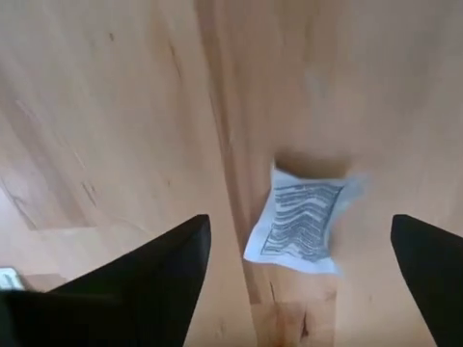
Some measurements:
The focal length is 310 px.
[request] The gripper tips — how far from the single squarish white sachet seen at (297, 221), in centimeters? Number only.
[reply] 2.0
